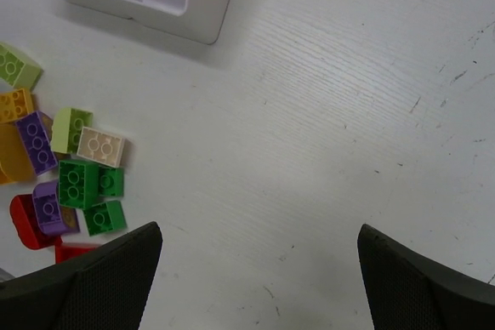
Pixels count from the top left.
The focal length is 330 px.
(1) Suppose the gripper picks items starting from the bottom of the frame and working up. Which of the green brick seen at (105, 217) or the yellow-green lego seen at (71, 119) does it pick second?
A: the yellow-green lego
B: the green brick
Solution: A
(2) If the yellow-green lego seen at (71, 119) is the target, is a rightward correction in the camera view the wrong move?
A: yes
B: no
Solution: A
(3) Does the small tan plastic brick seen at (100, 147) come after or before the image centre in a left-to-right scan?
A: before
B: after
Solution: A
